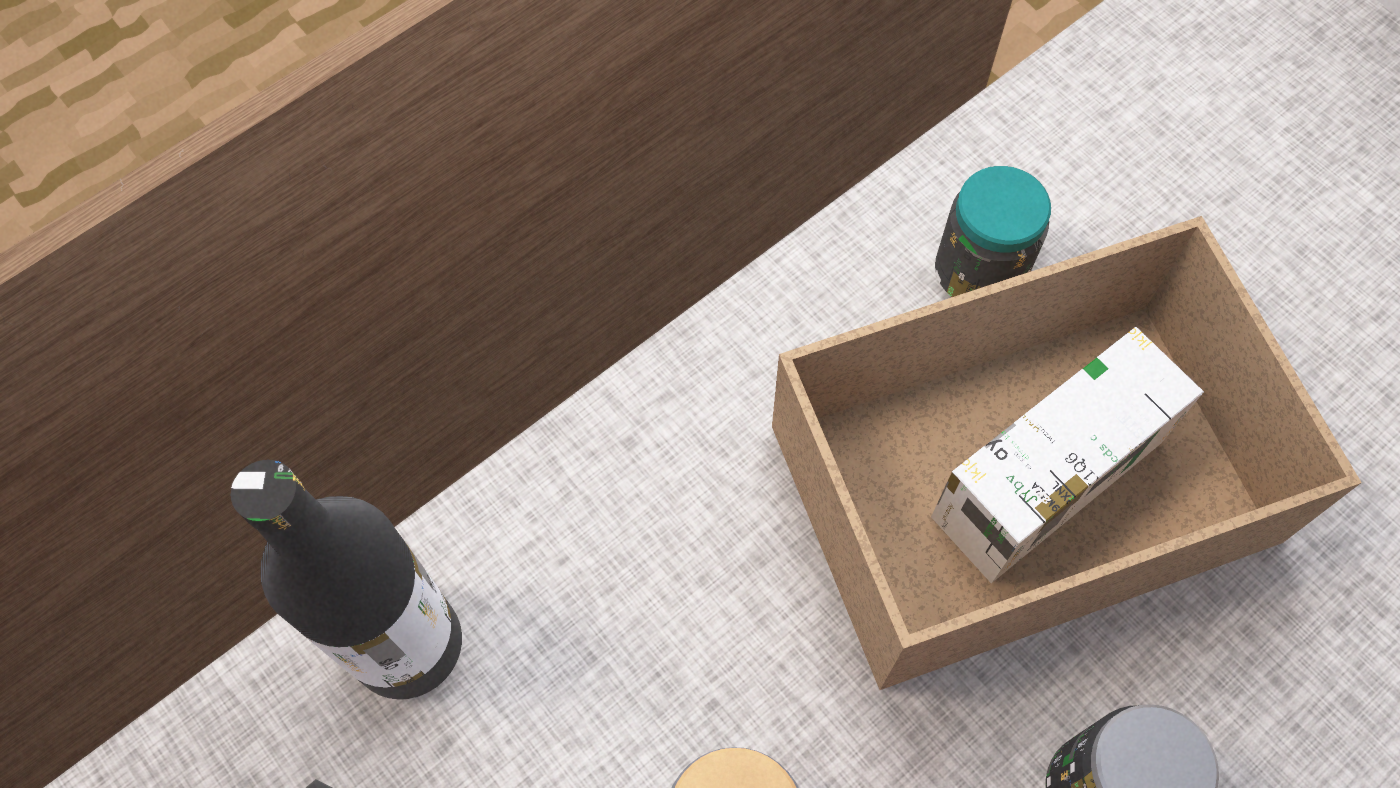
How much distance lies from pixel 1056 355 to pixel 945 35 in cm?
61.6

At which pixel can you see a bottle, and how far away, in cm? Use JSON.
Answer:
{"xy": [349, 583], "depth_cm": 67.6}

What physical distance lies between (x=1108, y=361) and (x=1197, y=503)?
137mm

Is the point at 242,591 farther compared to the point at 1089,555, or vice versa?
the point at 242,591

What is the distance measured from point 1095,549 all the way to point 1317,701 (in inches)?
6.62

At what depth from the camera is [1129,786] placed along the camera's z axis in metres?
0.720

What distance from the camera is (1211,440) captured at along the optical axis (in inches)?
36.46

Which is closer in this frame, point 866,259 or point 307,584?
point 307,584

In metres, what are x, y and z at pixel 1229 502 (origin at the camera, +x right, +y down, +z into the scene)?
(0.368, 0.075, 0.907)

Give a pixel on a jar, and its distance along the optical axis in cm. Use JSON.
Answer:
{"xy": [992, 229], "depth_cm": 89.1}

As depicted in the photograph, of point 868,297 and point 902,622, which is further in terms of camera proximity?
point 868,297

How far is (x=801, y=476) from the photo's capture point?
2.910ft

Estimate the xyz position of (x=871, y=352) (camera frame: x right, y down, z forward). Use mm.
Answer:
(113, -27, 861)

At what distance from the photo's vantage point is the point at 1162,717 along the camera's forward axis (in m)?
0.735

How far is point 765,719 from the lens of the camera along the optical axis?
853 millimetres

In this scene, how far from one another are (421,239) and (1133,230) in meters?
0.559

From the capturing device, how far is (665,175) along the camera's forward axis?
1248mm

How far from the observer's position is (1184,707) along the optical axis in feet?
2.799

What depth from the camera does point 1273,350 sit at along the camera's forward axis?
0.825 m
